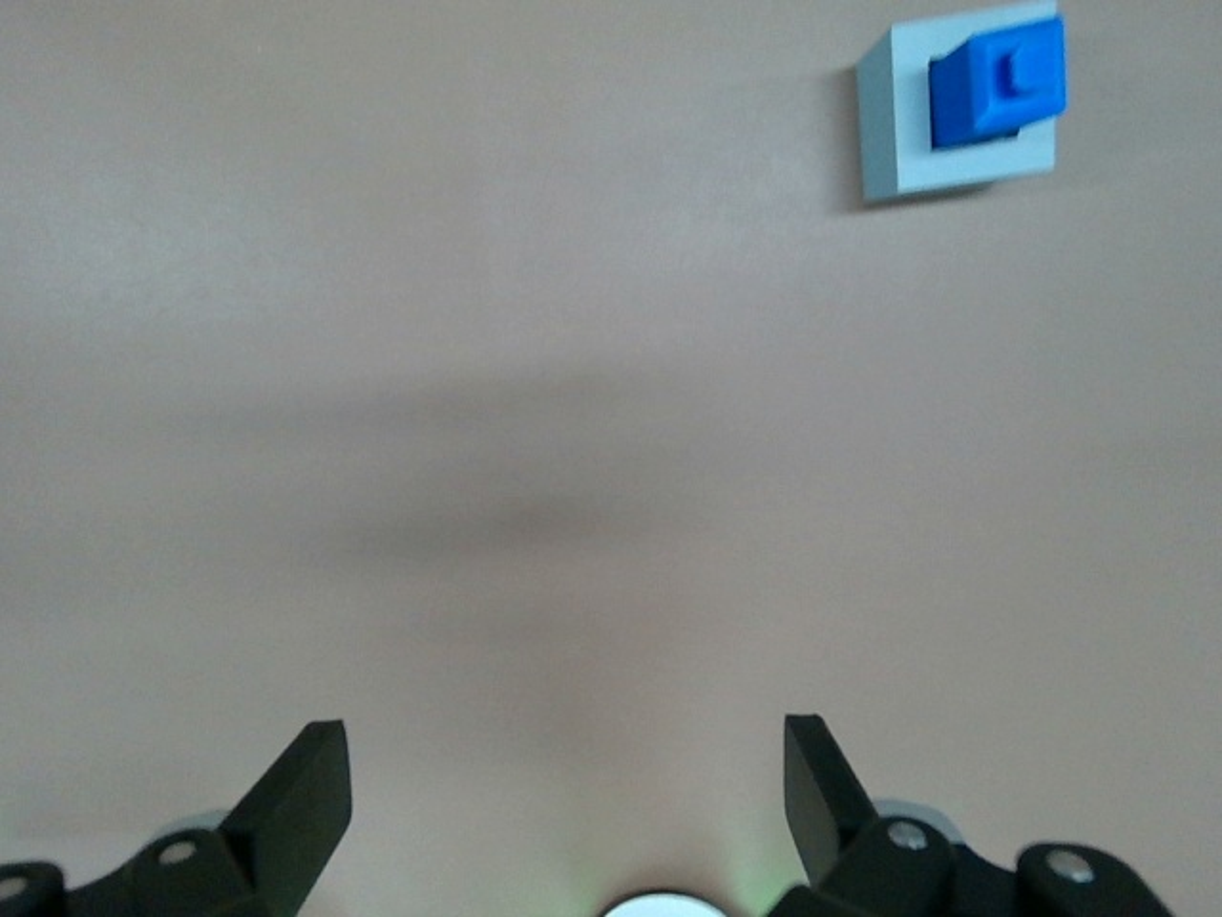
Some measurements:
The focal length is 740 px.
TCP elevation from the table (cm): 41.5
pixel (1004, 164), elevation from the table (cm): 7.5
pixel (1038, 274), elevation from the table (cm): 0.0
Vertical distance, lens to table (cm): 55.1
